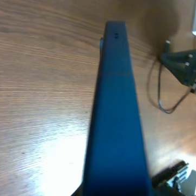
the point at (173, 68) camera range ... 37 centimeters
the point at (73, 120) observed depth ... 27 centimeters
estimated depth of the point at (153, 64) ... 38 centimeters
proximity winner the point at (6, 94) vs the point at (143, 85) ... The point at (6, 94)
